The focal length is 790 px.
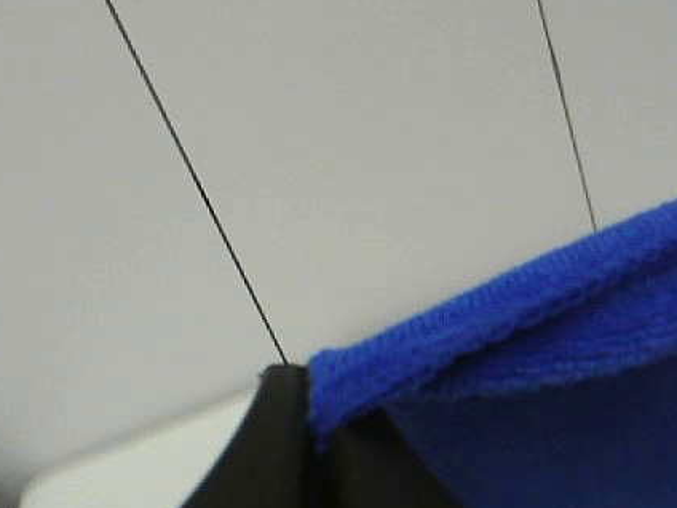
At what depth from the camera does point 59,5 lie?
2.058 feet

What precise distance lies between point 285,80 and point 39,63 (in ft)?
0.704

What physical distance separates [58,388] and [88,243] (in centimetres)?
16.6

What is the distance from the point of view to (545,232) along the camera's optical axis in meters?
0.876

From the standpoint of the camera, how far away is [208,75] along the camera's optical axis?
27.48 inches

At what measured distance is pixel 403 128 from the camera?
2.543 feet

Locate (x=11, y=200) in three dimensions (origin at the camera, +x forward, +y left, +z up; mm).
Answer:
(692, 291, 48)

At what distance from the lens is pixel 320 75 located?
0.728 meters

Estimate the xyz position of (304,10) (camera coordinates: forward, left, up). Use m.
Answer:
(0.695, 0.031, 0.218)

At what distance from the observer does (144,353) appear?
0.799m

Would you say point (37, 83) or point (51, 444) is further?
point (51, 444)

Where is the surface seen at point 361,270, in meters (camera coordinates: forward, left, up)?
(0.841, -0.025, -0.018)

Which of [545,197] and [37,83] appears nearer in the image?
[37,83]

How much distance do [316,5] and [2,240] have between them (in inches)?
13.98

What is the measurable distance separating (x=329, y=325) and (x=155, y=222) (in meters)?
0.232

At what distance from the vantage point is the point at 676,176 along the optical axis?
898 mm

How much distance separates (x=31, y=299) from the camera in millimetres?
741

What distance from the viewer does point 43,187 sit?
693 mm

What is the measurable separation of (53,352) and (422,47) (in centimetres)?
46.4

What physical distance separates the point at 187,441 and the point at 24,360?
0.209 metres
